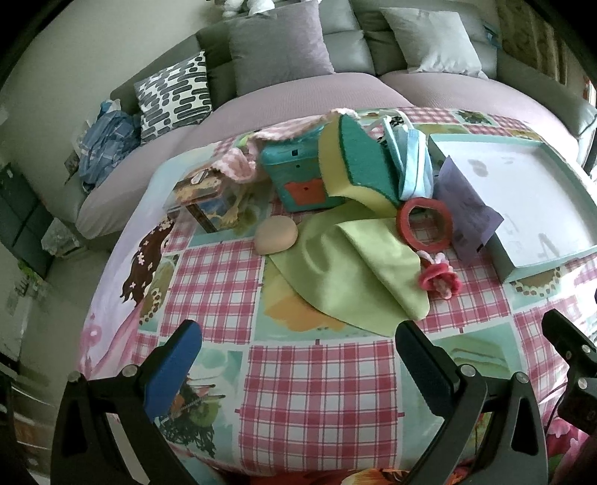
Prompt: Say the depth of the surface at [306, 61].
Options: 12 inches | 3 inches | 26 inches | 6 inches
Response: 26 inches

Prompt: Quick sanity check: the surface at [234, 445] more than 2 inches out from the camera?
Options: Yes | No
Response: Yes

Prompt: How far is the surface at [388, 70] from me, looking through this camera?
Options: 52 inches | 15 inches | 95 inches | 28 inches
Response: 28 inches

Prompt: Between the surface at [116, 167] and the surface at [140, 249], which is nearer the lens?
Options: the surface at [140, 249] | the surface at [116, 167]
Response: the surface at [140, 249]

Prompt: Need the farther of the surface at [142, 127] and the surface at [168, 432] from the camera.
Options: the surface at [168, 432] | the surface at [142, 127]
Response: the surface at [142, 127]

Prompt: distance from the surface at [140, 249] to the surface at [168, 432]?
Options: 11 inches | 16 inches
Response: 11 inches

